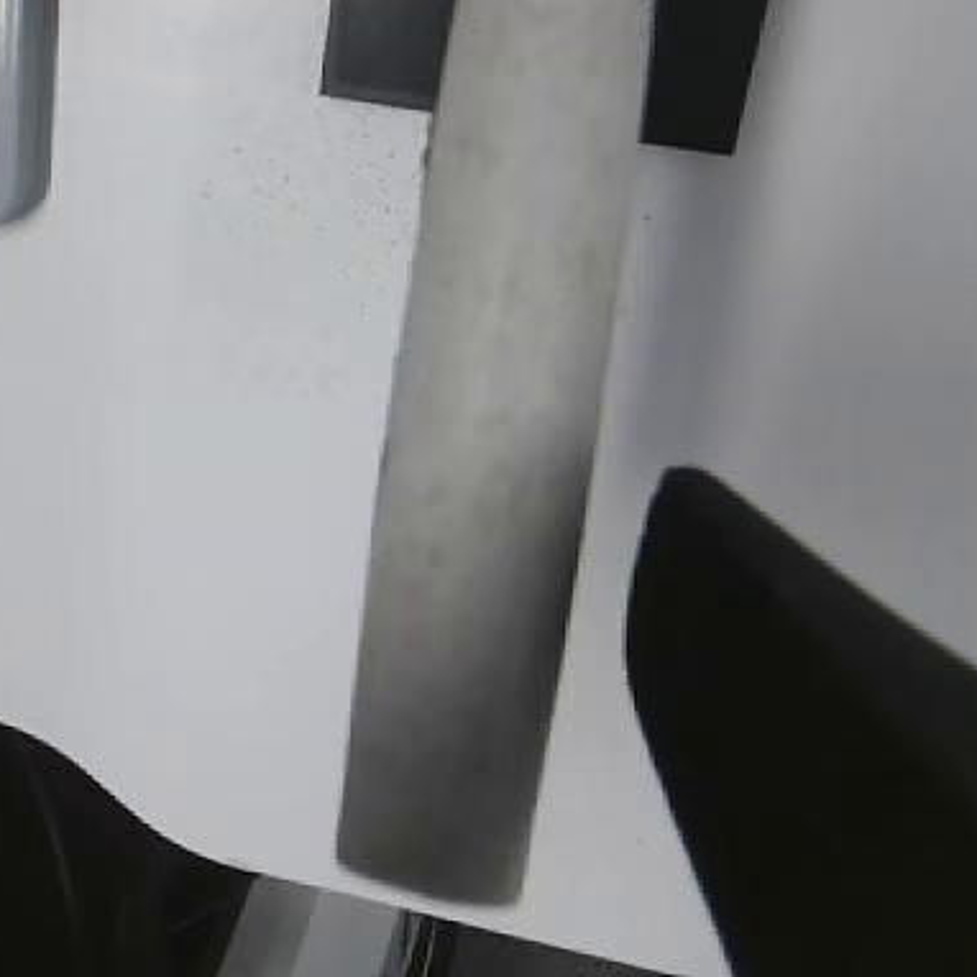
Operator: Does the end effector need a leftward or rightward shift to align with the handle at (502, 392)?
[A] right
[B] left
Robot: [A]
